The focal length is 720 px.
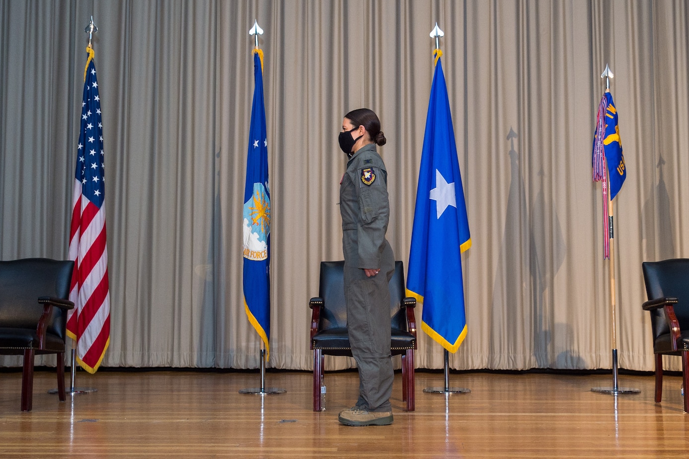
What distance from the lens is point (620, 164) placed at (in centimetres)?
534

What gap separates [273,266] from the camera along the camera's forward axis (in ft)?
21.3

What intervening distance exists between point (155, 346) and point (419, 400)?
2.91m

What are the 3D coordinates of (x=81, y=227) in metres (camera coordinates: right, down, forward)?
(-2.04, -0.01, 5.64)

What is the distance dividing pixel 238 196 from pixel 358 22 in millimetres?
1954

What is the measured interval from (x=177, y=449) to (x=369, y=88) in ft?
14.7

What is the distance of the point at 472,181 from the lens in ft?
21.3

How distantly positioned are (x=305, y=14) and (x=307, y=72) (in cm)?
56

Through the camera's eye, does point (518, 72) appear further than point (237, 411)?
Yes

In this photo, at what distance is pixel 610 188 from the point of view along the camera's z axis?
206 inches

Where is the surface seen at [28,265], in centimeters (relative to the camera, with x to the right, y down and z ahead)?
(-211, 24, 488)

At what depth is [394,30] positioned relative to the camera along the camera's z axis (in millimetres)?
6682

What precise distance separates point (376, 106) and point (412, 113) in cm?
33

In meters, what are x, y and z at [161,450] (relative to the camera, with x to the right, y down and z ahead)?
(-0.71, 0.85, 2.80)

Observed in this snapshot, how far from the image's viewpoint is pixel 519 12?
6.68m

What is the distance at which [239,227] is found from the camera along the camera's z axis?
6.58 meters

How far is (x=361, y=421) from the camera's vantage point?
342 cm

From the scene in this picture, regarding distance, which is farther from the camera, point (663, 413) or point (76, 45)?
point (76, 45)

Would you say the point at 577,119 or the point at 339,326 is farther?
the point at 577,119

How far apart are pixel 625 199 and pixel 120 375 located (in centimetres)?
469

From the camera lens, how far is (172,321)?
257 inches
